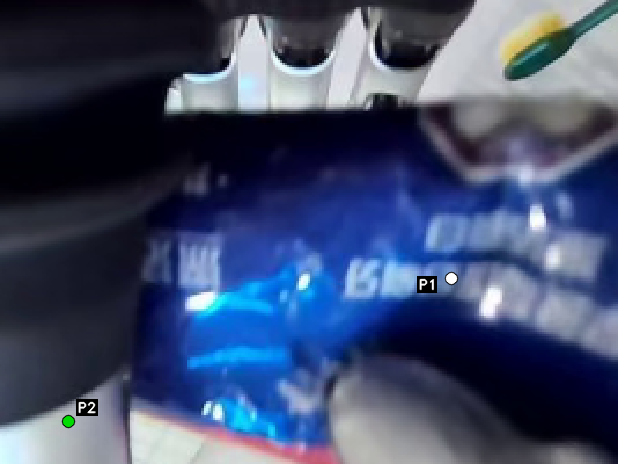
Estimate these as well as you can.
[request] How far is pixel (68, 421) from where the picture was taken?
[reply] 6.2 cm
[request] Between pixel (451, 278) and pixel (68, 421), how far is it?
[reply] 6.0 cm
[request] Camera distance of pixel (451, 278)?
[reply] 8.0 cm
